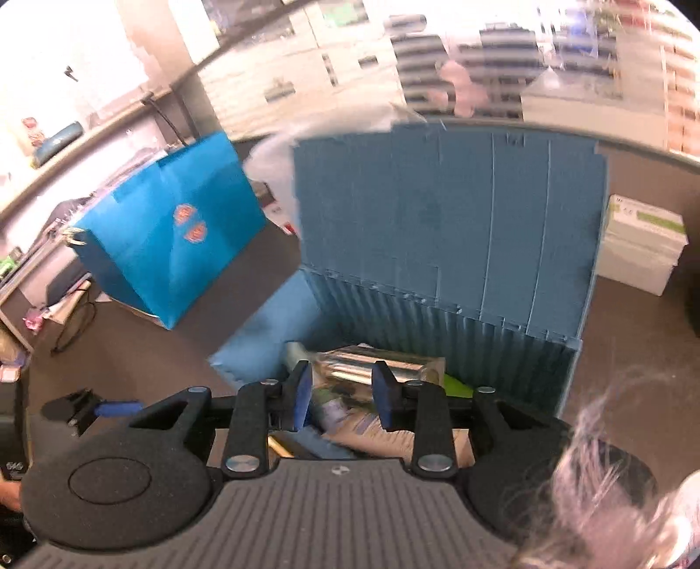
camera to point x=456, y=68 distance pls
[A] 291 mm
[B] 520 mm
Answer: A
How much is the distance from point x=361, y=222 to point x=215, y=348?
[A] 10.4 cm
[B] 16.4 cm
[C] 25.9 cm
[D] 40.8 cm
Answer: C
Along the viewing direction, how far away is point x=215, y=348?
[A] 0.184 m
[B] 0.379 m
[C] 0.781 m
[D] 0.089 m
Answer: B
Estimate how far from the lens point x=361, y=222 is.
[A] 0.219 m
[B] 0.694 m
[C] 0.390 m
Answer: A
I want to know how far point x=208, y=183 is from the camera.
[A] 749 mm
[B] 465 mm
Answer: B
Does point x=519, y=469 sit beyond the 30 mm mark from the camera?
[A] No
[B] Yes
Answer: B
